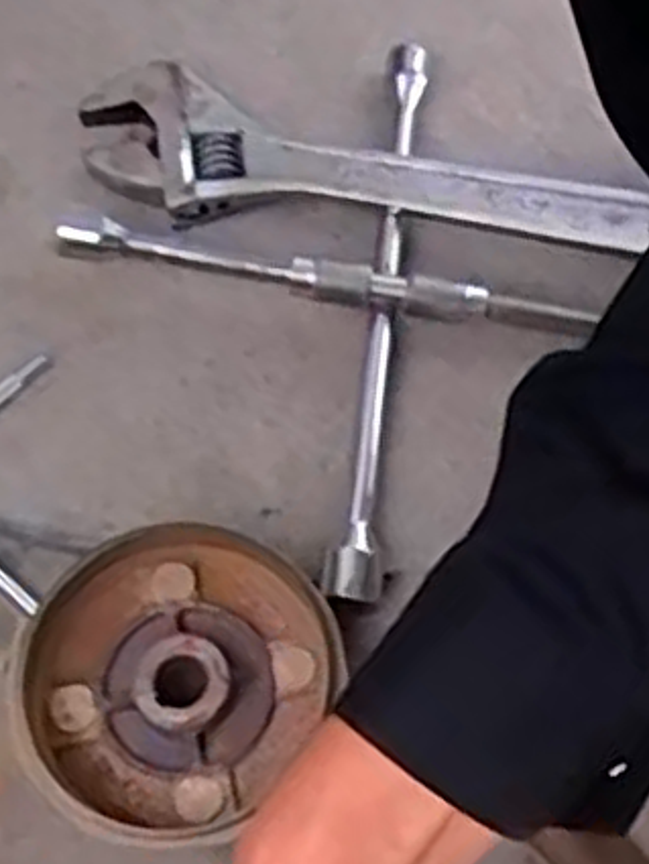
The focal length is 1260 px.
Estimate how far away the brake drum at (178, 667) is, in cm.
57.6
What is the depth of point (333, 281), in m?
0.648
